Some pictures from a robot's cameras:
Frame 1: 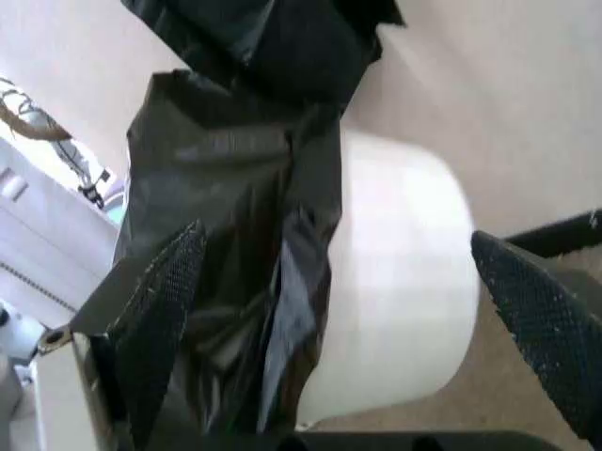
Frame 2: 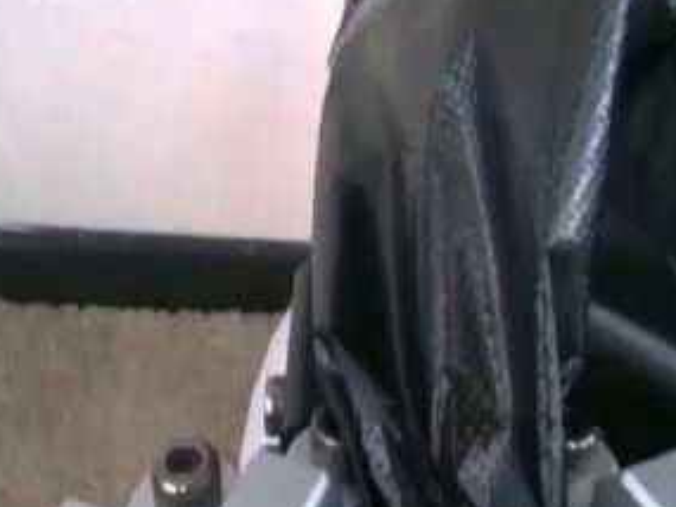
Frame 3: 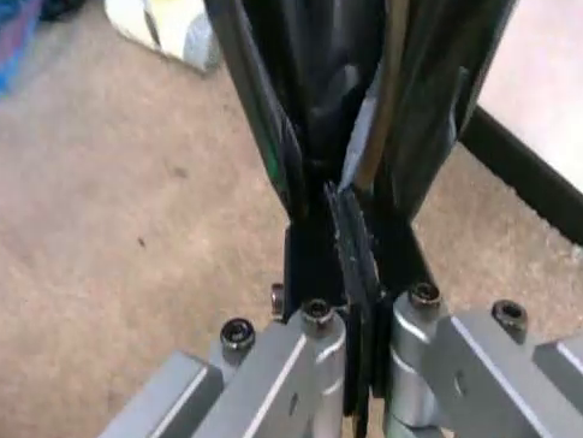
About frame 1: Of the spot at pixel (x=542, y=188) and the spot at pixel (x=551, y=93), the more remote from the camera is the spot at pixel (x=542, y=188).
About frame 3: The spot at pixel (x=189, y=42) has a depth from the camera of fifty-three centimetres.
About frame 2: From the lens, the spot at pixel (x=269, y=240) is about fifty centimetres away.
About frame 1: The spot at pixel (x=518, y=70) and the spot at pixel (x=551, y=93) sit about five centimetres from each other.
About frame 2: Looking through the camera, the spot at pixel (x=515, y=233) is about eight centimetres away.
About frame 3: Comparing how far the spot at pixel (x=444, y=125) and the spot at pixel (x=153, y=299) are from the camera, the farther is the spot at pixel (x=153, y=299).
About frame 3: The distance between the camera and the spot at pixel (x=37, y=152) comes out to forty-eight centimetres.
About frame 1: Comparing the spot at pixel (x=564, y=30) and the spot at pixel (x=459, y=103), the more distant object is the spot at pixel (x=459, y=103).
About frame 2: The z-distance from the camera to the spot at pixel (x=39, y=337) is forty-seven centimetres.
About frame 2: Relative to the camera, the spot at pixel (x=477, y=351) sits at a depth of eight centimetres.
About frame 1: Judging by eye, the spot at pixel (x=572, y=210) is forty-four centimetres from the camera.
